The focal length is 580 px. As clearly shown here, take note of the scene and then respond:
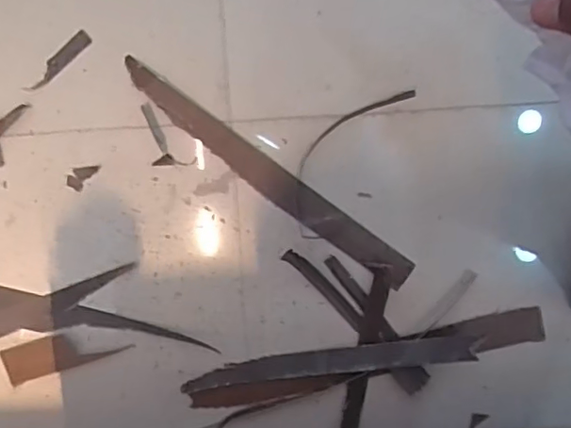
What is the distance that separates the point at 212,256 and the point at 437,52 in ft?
1.14

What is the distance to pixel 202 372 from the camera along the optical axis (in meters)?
0.71

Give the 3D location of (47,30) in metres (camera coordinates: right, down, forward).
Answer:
(-0.271, -0.209, 0.661)

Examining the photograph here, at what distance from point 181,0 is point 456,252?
0.43 m

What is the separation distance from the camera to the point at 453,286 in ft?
2.29

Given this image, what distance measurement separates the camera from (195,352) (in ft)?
2.35

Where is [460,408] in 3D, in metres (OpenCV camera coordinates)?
(0.217, 0.241, 0.720)

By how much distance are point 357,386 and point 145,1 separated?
1.694 feet

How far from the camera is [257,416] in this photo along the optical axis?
72.0cm

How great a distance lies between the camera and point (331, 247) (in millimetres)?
690

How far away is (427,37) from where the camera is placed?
0.64 metres

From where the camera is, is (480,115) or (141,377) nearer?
(480,115)

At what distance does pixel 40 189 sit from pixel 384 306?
0.44m

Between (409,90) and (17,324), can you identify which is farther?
(17,324)

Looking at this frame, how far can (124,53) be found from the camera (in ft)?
2.17

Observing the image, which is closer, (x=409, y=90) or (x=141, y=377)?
(x=409, y=90)

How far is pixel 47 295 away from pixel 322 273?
0.34 meters

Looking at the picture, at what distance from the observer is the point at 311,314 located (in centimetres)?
70.4

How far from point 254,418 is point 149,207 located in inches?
11.40

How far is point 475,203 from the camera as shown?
0.68 meters

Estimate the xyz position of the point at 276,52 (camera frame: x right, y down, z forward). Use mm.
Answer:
(-10, -183, 657)
